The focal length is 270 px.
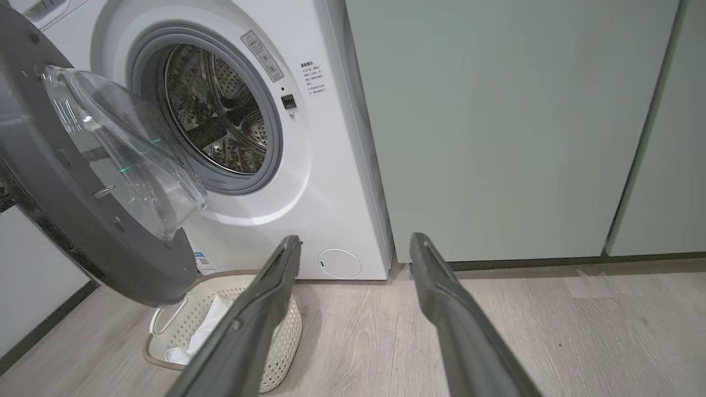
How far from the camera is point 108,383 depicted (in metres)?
0.648

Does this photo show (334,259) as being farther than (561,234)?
Yes

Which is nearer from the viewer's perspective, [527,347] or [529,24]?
[529,24]

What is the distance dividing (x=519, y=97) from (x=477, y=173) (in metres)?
0.137

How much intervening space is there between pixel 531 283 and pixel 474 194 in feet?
0.953

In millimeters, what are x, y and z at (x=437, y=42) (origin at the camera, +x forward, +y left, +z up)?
(376, -120, 220)

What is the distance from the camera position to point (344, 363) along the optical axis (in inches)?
21.54

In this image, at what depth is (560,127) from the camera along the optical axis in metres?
0.409

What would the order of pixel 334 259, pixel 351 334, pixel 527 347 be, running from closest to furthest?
pixel 527 347 → pixel 351 334 → pixel 334 259

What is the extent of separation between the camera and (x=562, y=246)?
0.531m

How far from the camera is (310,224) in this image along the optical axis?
620mm

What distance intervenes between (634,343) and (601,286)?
0.132 m

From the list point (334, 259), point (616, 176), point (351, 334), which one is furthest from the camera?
point (334, 259)

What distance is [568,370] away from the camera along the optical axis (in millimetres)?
445

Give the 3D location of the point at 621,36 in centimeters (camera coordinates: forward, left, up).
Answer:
(33.2, -35.4, 21.4)

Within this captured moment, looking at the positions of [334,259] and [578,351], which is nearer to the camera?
[578,351]

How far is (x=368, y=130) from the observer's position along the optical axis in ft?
1.599

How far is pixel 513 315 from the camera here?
551 mm

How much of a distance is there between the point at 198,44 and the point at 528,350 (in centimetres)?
80.5

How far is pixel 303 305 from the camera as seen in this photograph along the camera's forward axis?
2.318ft

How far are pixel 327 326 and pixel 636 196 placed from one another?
657 mm

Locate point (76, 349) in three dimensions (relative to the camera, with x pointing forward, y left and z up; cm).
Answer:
(78.9, 86.5, -47.3)

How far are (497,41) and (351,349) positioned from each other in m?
0.611
